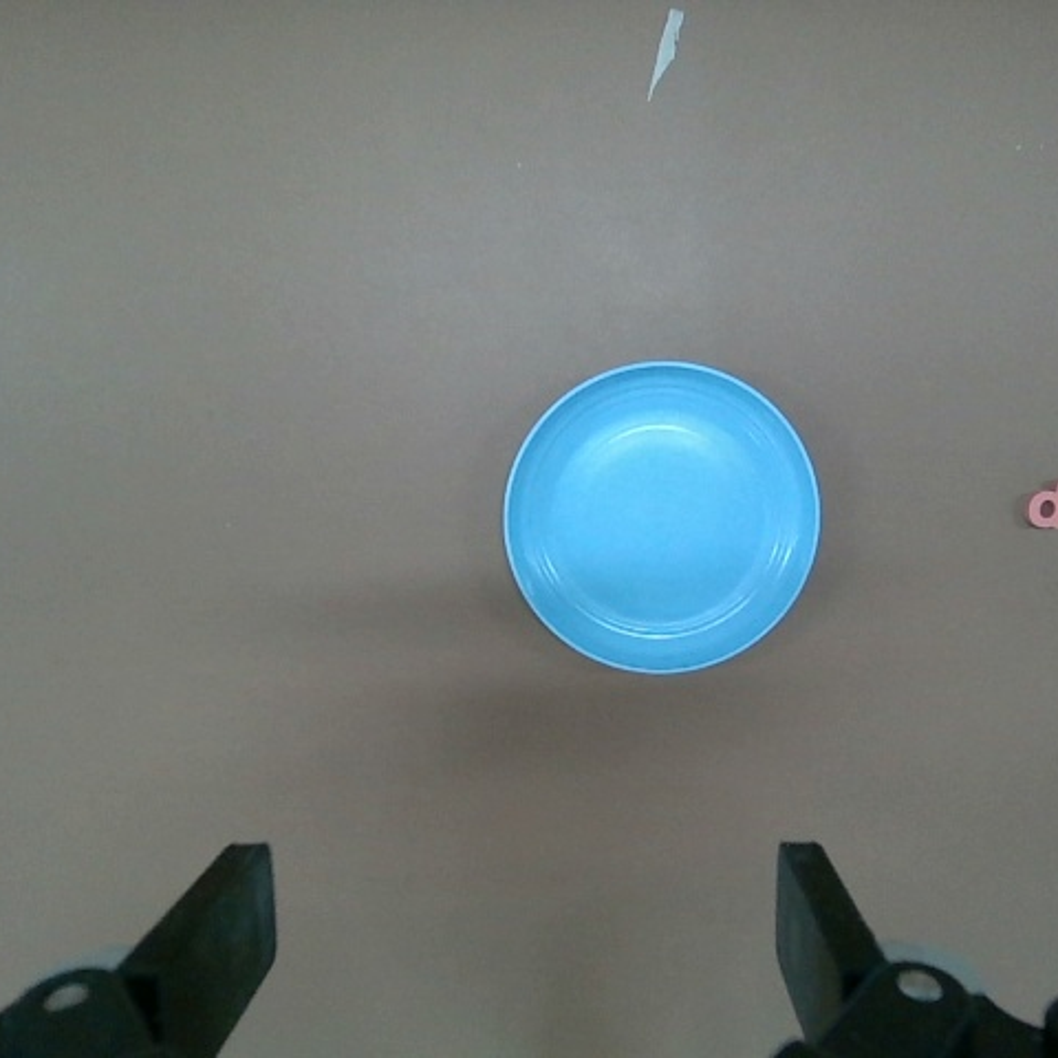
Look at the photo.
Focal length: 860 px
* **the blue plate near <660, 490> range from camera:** 21.7 inches
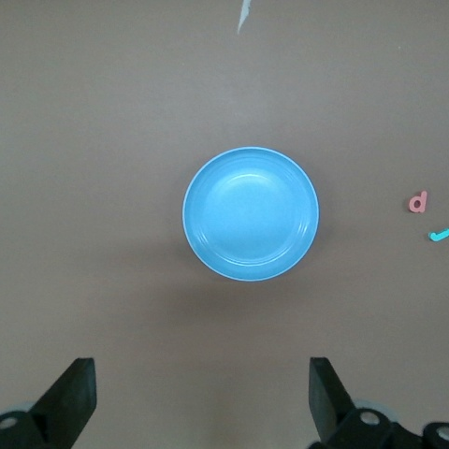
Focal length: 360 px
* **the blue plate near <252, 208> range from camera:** 21.4 inches
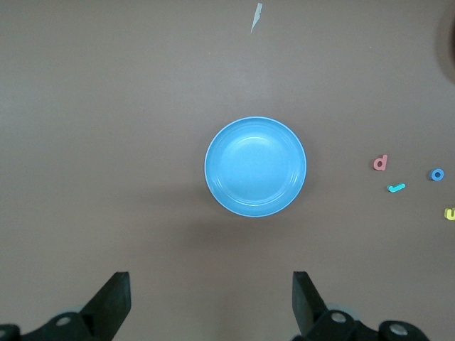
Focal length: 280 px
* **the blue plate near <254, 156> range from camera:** 21.6 inches
